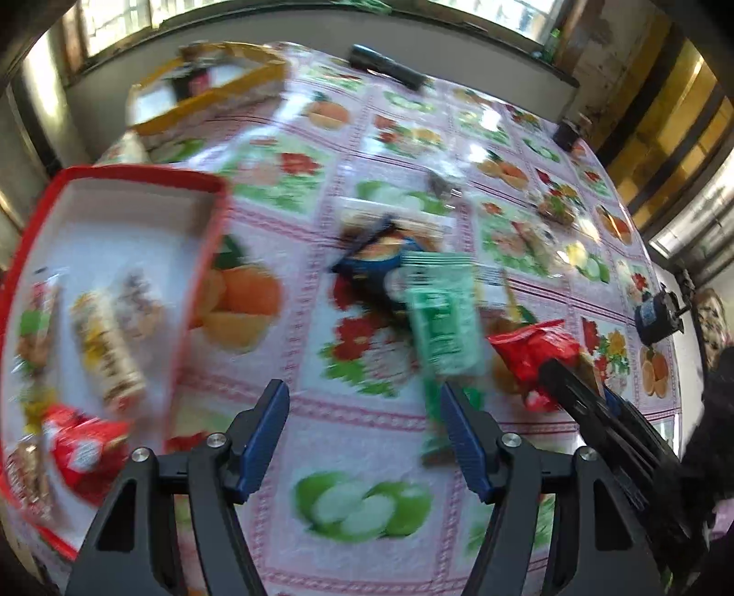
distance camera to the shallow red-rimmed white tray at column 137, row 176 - 146 millimetres
